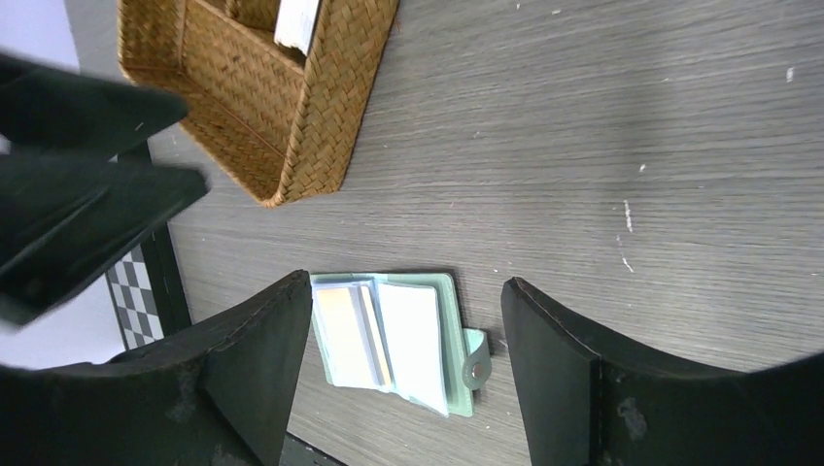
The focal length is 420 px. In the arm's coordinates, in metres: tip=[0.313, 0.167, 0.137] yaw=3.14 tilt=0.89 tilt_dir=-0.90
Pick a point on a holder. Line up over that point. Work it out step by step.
Holder: pixel (394, 340)
Spot straight below the gripper: (539, 225)
Gap right in the picture ≈ -0.104 m
Gap up in the picture ≈ -0.102 m
Picture right, in the arm's axes = (cos(yaw), sin(yaw)) = (cos(3.14), sin(3.14)) = (-1.000, 0.002)
Picture up, in the arm's axes = (-sin(yaw), cos(yaw)) = (-0.002, -1.000)
Move = gap right × picture right + gap up × picture up = -0.104 × (-1.000, 0.002) + (-0.102) × (-0.002, -1.000) = (0.104, 0.102) m
Target = tip + move = (0.313, 0.167) + (0.104, 0.102) = (0.417, 0.269) m
Length of the move = √(0.104² + 0.102²) = 0.146 m
Lined up before moving (within 0.02 m)? 0.146 ≥ 0.02, so no
